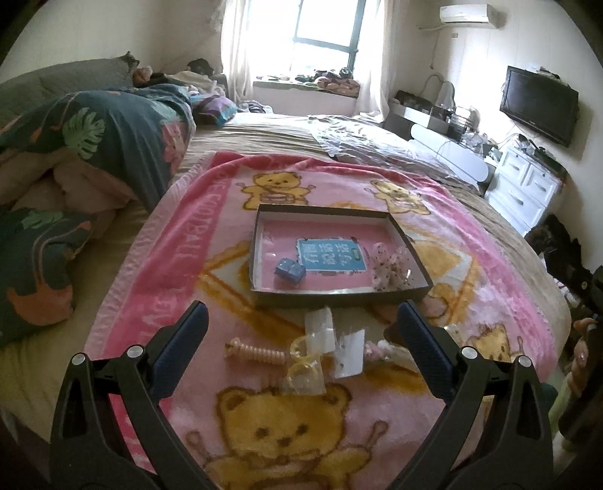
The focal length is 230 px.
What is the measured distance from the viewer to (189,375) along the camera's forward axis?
0.22 metres

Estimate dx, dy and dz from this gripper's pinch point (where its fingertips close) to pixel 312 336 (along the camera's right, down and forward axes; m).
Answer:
(0.015, 0.086, 0.145)

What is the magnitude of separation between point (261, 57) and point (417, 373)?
3176 millimetres

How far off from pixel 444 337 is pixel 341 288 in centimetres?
29.8

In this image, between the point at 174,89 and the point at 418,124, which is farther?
the point at 418,124

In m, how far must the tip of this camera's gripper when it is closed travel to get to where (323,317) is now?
0.19

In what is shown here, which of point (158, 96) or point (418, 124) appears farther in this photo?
point (418, 124)

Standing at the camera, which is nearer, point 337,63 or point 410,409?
point 410,409

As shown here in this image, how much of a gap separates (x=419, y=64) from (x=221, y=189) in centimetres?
314.8

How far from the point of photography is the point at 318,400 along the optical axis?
0.725ft

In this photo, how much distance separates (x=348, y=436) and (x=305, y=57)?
3.49 m

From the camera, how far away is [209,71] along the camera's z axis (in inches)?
75.40

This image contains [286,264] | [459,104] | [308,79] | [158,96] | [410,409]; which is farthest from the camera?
[308,79]

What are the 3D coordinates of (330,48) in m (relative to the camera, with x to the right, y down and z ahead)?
(0.412, -2.690, 2.416)

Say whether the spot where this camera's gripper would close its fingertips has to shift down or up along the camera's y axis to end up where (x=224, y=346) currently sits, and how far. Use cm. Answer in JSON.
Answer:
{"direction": "down", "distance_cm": 9.1}

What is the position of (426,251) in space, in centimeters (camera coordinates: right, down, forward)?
(28.8, 2.6, 48.0)

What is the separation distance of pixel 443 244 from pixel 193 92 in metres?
1.97

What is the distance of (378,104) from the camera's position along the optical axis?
233.1 centimetres

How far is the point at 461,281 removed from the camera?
410 millimetres

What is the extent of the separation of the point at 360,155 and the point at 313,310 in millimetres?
747

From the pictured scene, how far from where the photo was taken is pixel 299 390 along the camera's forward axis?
0.729ft

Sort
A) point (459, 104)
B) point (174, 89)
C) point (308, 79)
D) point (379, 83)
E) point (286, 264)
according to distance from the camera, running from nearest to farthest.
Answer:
1. point (286, 264)
2. point (174, 89)
3. point (459, 104)
4. point (379, 83)
5. point (308, 79)

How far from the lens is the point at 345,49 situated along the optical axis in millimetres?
2447

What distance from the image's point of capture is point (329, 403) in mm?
218

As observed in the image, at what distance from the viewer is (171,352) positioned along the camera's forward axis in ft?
0.23

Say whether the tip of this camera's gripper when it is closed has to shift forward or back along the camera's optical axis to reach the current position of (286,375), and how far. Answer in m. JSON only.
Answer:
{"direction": "forward", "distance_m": 0.112}

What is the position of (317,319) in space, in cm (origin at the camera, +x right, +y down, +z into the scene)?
(2.2, 10.7, 30.3)
